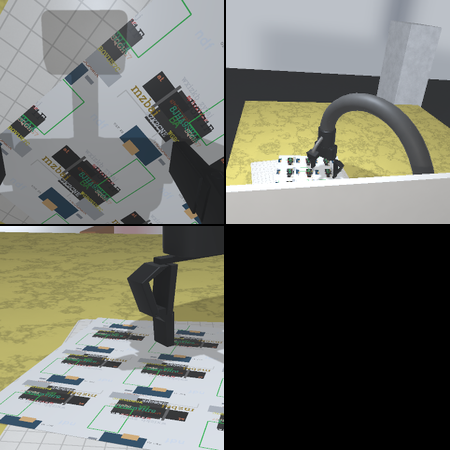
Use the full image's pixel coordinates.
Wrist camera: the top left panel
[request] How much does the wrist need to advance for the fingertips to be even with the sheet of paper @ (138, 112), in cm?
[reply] 2.3 cm.
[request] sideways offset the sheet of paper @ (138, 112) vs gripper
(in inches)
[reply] Right: 1.4 in.
